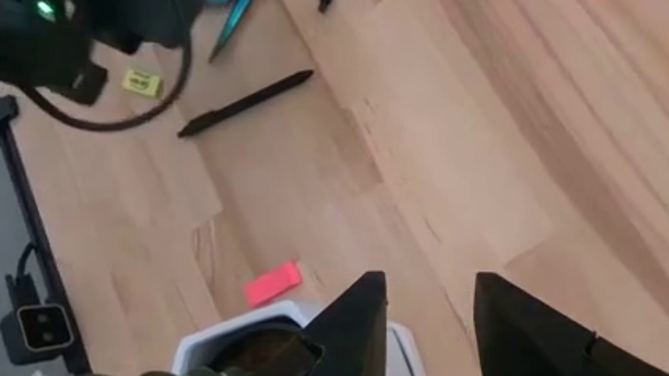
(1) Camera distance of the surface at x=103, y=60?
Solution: Close to 556 millimeters.
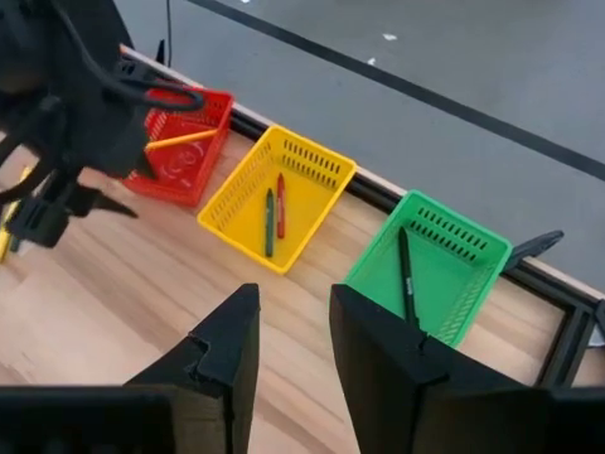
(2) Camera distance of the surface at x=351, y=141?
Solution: Close to 1544 millimeters.
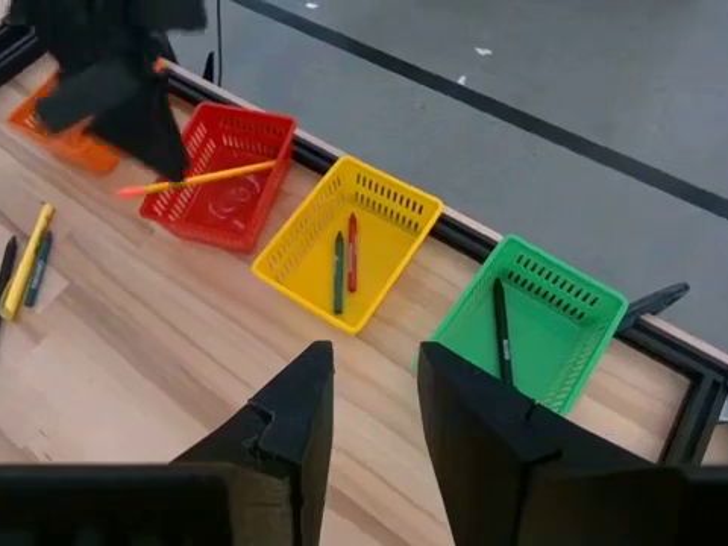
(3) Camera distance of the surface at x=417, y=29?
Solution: Close to 1863 millimeters.
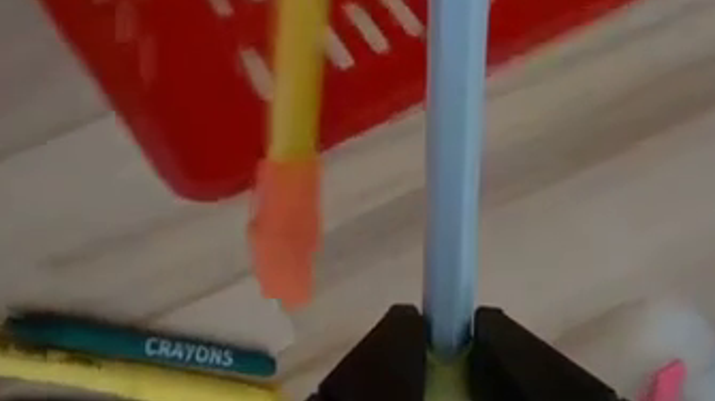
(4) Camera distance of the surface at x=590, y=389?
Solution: Close to 75 millimeters.
